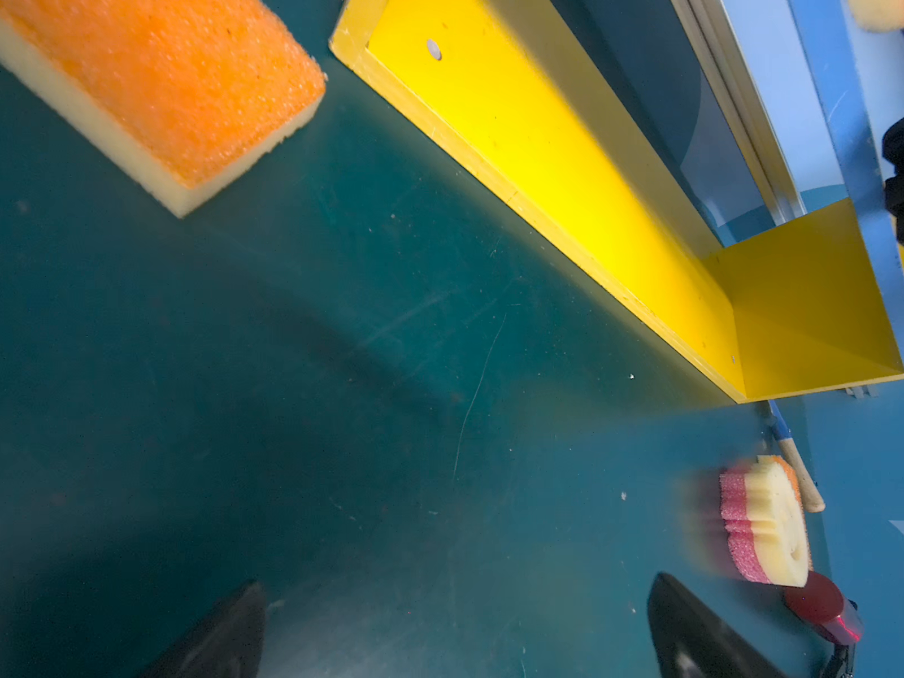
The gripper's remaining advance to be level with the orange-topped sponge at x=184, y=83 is 7.0 centimetres.
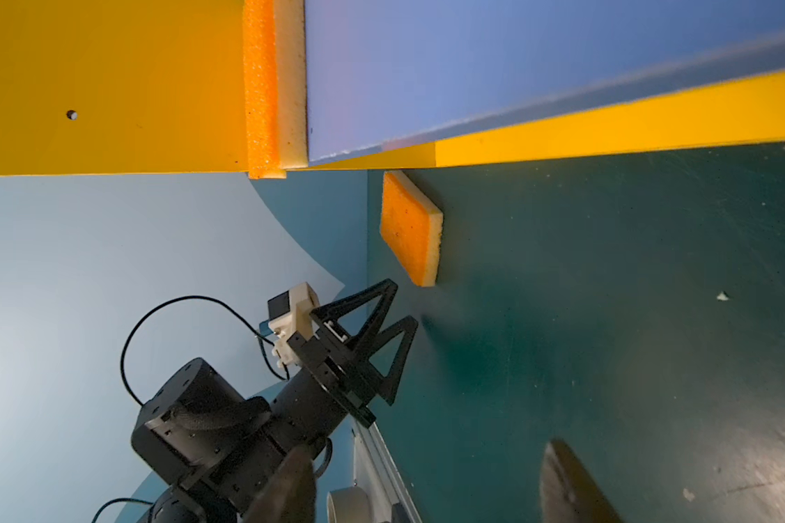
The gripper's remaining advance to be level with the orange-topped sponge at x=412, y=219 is 32.8 centimetres.
